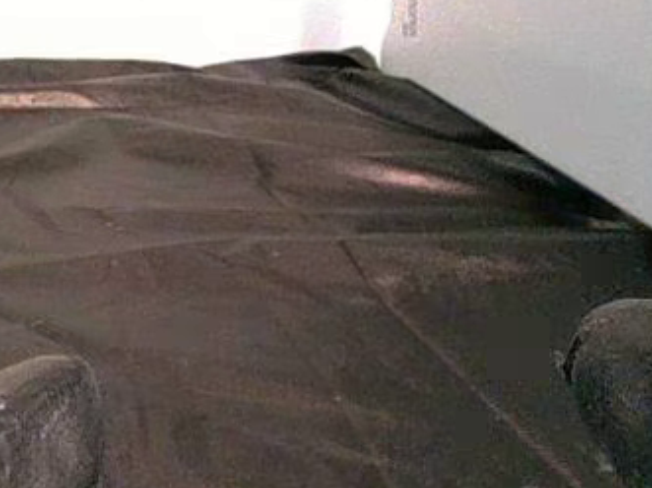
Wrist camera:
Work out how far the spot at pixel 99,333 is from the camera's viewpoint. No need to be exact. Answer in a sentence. I'd estimate 24 cm.
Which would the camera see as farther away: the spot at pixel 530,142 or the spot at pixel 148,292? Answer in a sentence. The spot at pixel 530,142 is further.
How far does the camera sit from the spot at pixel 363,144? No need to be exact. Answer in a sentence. The camera is 43 cm from the spot at pixel 363,144.
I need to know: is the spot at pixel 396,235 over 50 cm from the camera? no
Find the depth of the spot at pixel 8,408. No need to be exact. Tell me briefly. Roughly 8 cm from the viewpoint.
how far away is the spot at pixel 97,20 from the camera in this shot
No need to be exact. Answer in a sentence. That's 58 cm.
